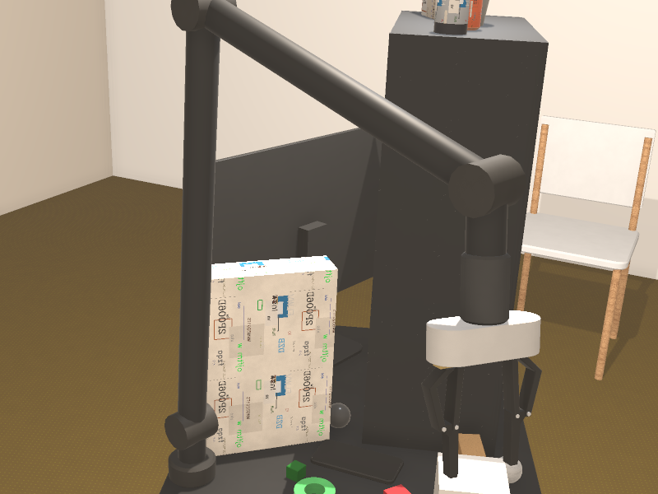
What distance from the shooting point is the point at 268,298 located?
1.304 metres

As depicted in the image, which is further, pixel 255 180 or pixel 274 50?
pixel 255 180

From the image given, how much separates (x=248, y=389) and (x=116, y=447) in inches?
53.55

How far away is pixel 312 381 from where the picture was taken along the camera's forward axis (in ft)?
4.533

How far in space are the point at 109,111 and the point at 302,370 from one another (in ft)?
13.424

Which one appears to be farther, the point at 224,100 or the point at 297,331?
the point at 224,100

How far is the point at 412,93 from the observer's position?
121.6 centimetres

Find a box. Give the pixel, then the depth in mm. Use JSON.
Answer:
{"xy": [271, 352], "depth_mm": 1339}

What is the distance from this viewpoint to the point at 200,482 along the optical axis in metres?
1.291

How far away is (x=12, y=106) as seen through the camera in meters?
4.408

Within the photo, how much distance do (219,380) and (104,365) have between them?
5.962ft

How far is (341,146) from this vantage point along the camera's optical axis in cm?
163.8

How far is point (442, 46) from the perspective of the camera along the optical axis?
118.9 cm

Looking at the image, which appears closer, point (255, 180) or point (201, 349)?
point (201, 349)

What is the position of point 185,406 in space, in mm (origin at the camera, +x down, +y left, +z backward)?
(236, 213, -1257)

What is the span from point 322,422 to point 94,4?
13.180 feet

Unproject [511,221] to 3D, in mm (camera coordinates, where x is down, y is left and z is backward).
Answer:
(-39, -272, -1263)

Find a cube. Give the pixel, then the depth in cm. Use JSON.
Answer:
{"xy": [296, 471], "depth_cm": 131.2}

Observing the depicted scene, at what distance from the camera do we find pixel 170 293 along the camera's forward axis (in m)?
3.627
